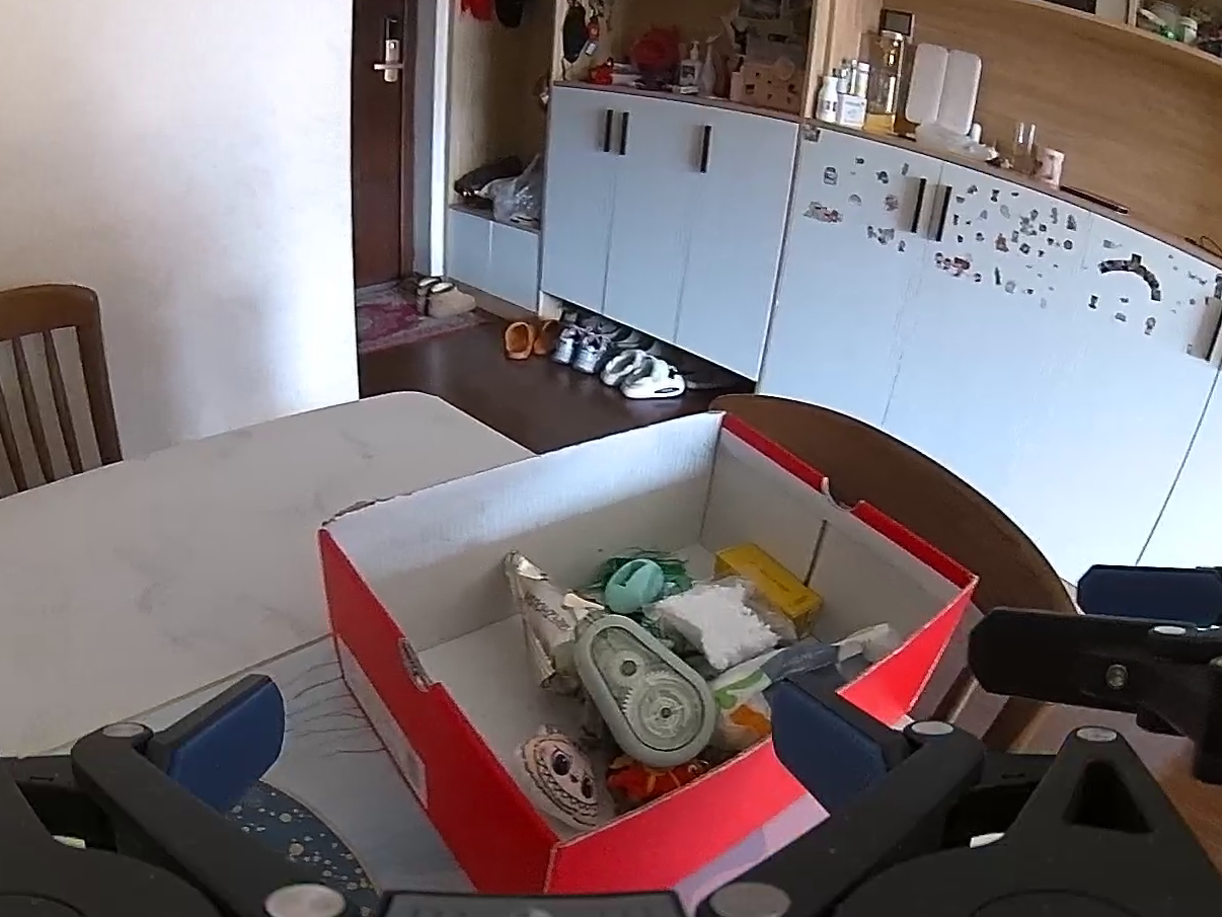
[request] Find the white table. Give the pixel, then the depth in meters.
[reply] x=31, y=576, 0.463m
[request] Give the pixel coordinates of a foil snack bag.
[reply] x=538, y=611
[request] Locate the pale green gear-shaped case and estimate the distance from the camera (meters).
[reply] x=642, y=692, 0.348m
[request] Find the yellow box. Give the pixel, then the depth in meters.
[reply] x=769, y=581, 0.461m
